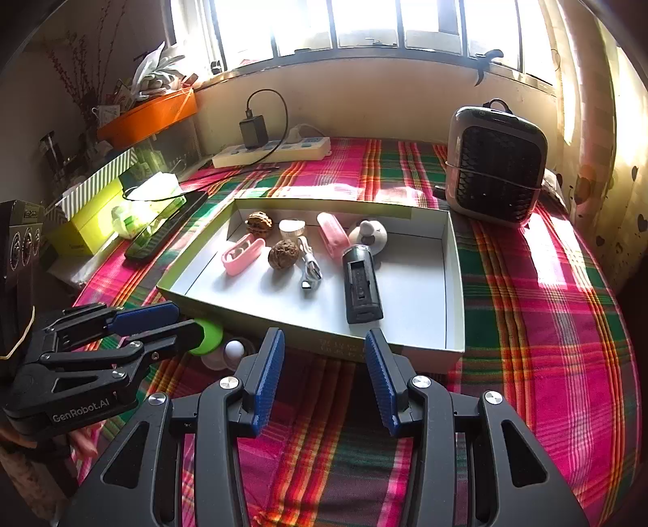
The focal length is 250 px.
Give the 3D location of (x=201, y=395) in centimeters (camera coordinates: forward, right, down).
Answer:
(6.9, -4.0, 4.1)

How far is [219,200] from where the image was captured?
0.363m

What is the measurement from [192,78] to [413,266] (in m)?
0.646

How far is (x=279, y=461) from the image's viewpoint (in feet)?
0.392

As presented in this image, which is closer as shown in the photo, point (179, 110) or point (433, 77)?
point (433, 77)

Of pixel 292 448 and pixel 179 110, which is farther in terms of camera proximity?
pixel 179 110

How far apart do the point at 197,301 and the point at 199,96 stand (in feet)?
2.025

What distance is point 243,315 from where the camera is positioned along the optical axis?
15.7 cm

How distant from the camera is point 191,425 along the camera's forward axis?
0.206 ft

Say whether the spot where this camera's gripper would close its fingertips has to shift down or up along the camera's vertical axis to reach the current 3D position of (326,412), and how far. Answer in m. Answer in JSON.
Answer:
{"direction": "down", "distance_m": 0.053}

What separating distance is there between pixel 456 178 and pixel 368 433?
0.846ft

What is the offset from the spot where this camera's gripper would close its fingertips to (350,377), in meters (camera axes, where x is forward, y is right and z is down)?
(0.027, 0.018, 0.034)

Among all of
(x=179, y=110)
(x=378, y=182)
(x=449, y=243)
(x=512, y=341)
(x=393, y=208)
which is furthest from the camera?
(x=179, y=110)

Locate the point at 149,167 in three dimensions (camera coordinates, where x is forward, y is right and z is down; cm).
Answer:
(44.8, -40.9, -24.7)

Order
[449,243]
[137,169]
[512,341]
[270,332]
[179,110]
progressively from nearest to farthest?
[270,332], [512,341], [449,243], [179,110], [137,169]

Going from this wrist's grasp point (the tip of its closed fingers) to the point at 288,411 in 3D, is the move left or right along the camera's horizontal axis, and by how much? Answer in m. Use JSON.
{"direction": "left", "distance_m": 0.023}

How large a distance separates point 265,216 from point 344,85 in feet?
1.283

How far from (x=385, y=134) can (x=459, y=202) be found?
32.7 centimetres

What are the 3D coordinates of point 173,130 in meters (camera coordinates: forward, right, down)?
(0.455, -0.359, -0.342)

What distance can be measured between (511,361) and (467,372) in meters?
0.042

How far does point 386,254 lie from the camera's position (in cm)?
23.0

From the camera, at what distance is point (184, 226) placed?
1.068 ft

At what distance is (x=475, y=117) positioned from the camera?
7.08 inches

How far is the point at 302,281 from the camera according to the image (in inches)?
8.35

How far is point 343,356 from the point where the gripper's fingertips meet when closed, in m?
0.038

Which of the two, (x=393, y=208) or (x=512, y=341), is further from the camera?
(x=393, y=208)

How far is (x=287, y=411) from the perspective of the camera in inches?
5.68
